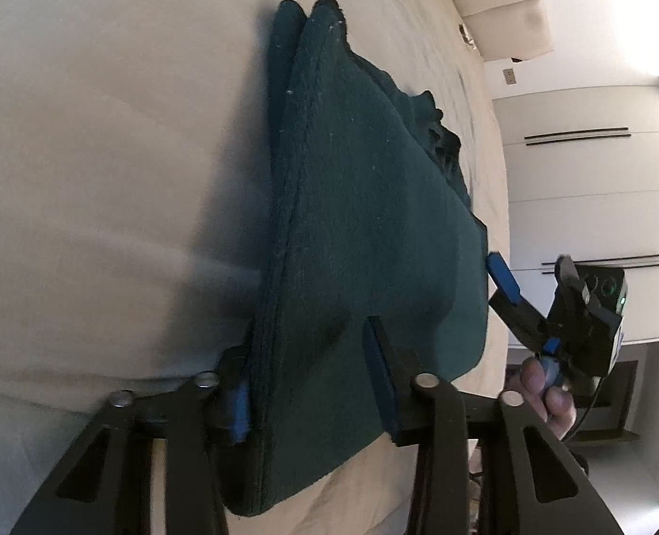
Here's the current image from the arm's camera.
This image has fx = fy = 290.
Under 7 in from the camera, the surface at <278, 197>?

Yes

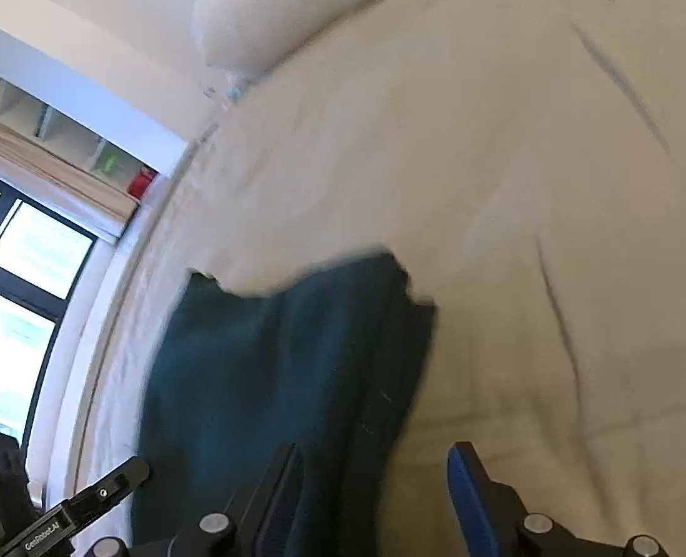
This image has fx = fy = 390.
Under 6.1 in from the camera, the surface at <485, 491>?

Yes

